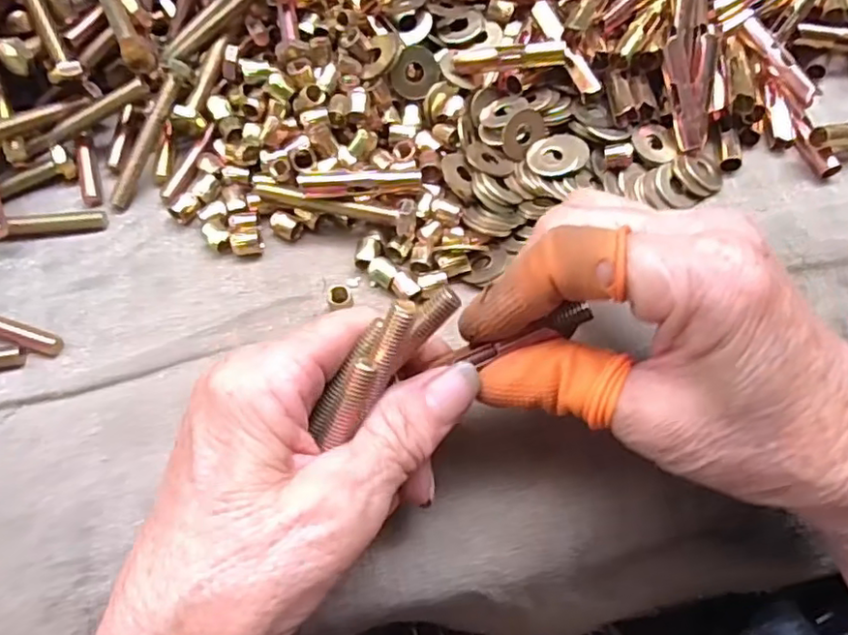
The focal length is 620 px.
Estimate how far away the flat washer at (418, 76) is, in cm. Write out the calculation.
Edges: (431, 52), (396, 93)
Physical size ≈ 2.3 cm
Apparent size = √((431 - 396)² + (93 - 52)²) = 54 px
Distance from the camera = focal length · physical size / apparent size = 620 · 2.3 / 54 = 26.4 cm
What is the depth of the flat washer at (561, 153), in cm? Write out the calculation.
Edges: (527, 166), (588, 145)
Physical size ≈ 2.7 cm
Apparent size = √((588 - 527)² + (166 - 145)²) = 65 px
Distance from the camera = focal length · physical size / apparent size = 620 · 2.7 / 65 = 25.8 cm
